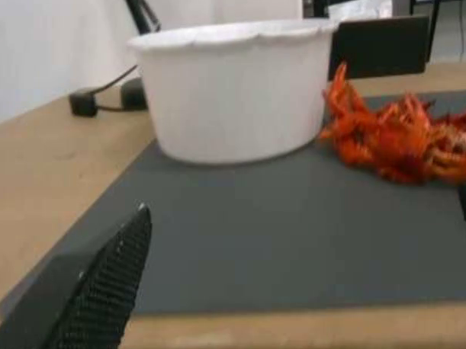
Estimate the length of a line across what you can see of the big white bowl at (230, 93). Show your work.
Physical size ≈ 17.4 cm
Endpoints: (148, 100), (325, 85)
Size in the image = √((325 - 148)² + (100 - 85)²) = 178 px
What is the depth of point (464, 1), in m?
2.541
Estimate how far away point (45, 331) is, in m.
0.071
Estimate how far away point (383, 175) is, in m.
0.301
